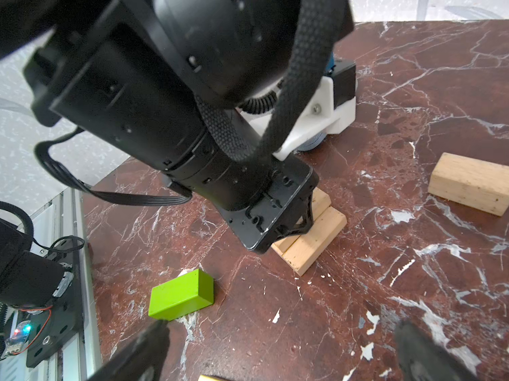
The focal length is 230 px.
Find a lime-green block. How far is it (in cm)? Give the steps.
Position in the image: (183, 295)
Edges: (173, 279), (187, 313)
Apparent span = sqrt((187 - 173)**2 + (313 - 279)**2) = 37 px
Physical span ~ 3.8 cm
Distance = focal length * physical span / apparent span = 230 * 3.8 / 37 = 23.6 cm
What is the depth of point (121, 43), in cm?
8.3
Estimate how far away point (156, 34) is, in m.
0.074
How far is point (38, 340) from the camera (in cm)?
29.7
